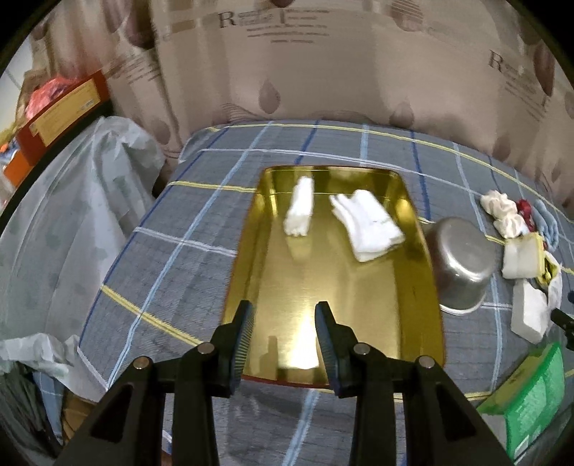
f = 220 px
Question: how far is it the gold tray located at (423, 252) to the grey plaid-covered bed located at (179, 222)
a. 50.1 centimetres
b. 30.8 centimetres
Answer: b

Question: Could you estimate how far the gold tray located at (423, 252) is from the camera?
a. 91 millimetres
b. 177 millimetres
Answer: b

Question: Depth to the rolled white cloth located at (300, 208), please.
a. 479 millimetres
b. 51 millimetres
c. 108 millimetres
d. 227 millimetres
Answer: d

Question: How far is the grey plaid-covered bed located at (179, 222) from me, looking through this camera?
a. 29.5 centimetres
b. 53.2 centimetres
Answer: a

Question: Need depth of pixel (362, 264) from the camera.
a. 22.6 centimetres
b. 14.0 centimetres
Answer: a

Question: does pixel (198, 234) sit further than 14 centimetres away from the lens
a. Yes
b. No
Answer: a

